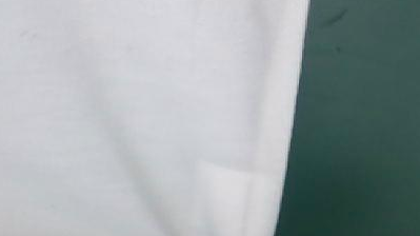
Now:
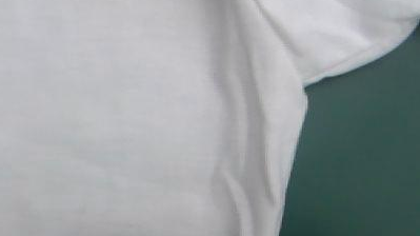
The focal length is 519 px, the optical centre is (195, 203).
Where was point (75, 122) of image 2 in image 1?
out of view
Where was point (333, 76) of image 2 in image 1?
out of view
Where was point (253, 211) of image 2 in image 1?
out of view
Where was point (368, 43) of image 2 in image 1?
out of view
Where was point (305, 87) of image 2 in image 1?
out of view
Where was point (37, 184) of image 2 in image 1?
out of view
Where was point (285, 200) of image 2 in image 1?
out of view
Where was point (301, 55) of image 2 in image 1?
out of view
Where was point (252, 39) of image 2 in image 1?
out of view
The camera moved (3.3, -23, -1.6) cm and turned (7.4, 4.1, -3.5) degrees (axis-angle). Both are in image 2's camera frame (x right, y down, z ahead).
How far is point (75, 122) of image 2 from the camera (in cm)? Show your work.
In image 1: out of view, so can't triangulate
Depth ≈ 17.6 cm
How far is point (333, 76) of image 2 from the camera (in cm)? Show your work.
In image 1: out of view, so can't triangulate
Depth ≈ 17.2 cm
